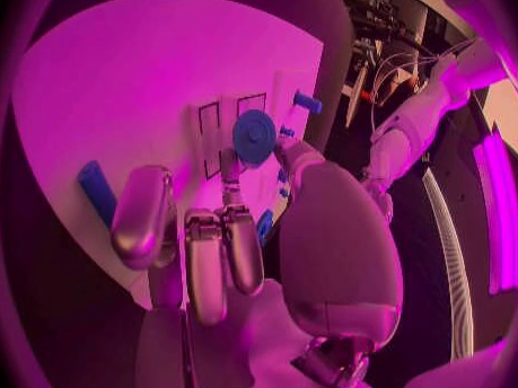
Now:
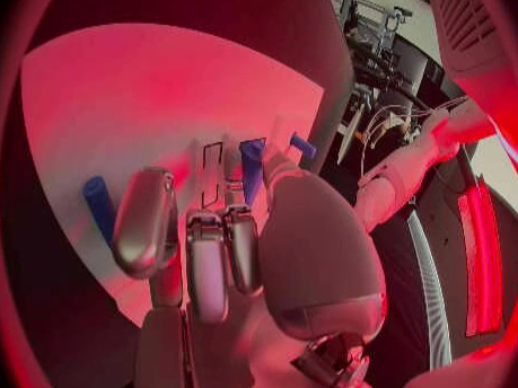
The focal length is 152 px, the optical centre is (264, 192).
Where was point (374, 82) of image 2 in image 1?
[375, 34]
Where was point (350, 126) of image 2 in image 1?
[355, 87]
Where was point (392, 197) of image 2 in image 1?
[406, 151]
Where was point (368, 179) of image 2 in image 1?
[381, 133]
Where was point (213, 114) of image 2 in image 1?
[207, 76]
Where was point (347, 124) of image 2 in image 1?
[351, 85]
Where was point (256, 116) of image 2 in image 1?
[255, 75]
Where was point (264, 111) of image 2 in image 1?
[263, 68]
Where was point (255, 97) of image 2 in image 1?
[251, 54]
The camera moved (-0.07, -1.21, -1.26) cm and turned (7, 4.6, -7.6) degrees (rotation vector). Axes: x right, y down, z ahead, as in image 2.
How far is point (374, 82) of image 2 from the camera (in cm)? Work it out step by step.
Same point in image 1: (375, 34)
Lens distortion: too large to triangulate
Depth ≈ 47.0 cm
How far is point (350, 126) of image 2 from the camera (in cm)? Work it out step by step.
Same point in image 1: (355, 87)
Lens distortion: too large to triangulate
Depth ≈ 136.4 cm
